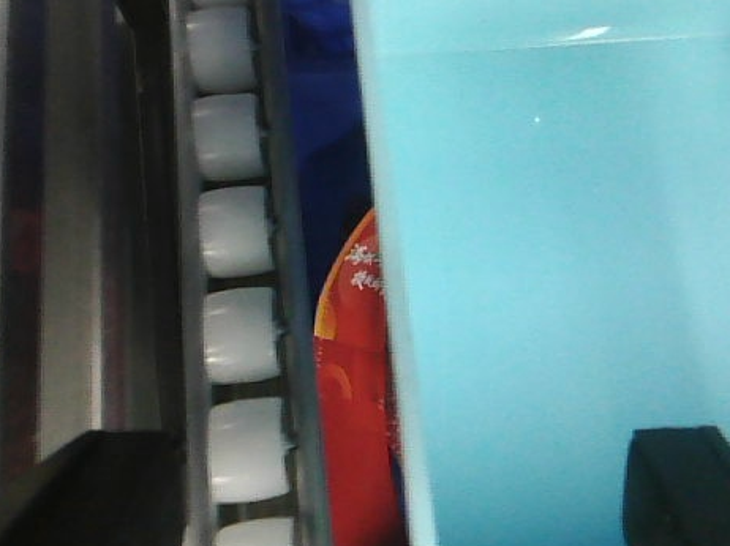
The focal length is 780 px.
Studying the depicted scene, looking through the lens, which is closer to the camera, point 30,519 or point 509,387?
point 30,519

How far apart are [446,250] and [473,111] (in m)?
0.052

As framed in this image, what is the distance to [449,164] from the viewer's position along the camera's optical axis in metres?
0.270

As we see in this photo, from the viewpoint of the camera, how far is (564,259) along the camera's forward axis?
25.7 centimetres

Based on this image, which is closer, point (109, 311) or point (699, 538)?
point (699, 538)

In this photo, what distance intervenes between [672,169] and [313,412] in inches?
5.85

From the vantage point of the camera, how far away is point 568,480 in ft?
0.804

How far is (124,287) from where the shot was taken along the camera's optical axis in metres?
0.269

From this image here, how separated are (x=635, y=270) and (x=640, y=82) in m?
0.071

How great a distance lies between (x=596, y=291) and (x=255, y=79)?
0.474 ft

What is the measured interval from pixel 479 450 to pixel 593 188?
0.096m

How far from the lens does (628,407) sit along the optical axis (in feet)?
0.818

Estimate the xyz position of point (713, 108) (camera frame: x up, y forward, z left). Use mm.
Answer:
(59, 277, -125)

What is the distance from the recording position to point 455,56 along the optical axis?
27.9 centimetres

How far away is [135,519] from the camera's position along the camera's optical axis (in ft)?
0.333

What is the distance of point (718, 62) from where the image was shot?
282 millimetres

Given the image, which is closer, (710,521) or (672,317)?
(710,521)

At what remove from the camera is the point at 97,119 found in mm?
279

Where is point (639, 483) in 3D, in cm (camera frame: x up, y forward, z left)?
(-2.8, 10.3, -3.6)

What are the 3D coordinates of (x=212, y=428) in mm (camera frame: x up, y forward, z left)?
(-49, 251, 48)

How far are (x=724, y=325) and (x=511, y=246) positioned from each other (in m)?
0.076
